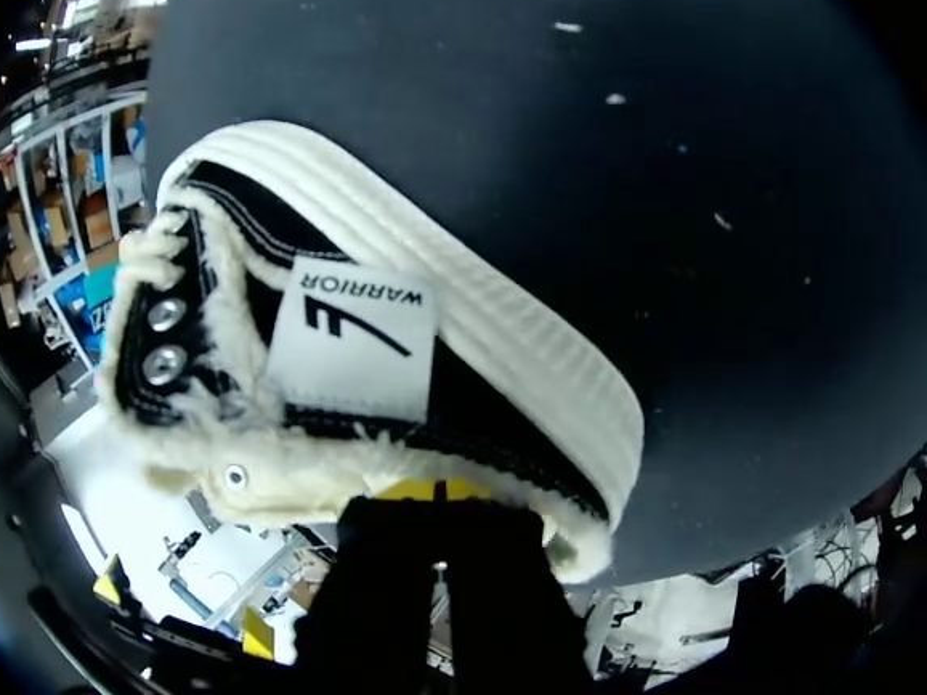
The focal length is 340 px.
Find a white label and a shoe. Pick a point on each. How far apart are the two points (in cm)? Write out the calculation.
White label: at (355, 326), depth ≈ 7.4 cm
Shoe: at (226, 381), depth ≈ 6.0 cm
Gap across the image ≈ 2.8 cm
Depth gap = 7.4 − 6.0 = 1.4 cm
Total distance = √(gap across the image² + depth gap²) = √(2.8² + 1.4²) = 3.1 cm
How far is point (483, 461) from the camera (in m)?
0.069
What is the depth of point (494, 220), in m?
0.095
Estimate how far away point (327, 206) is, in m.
0.091
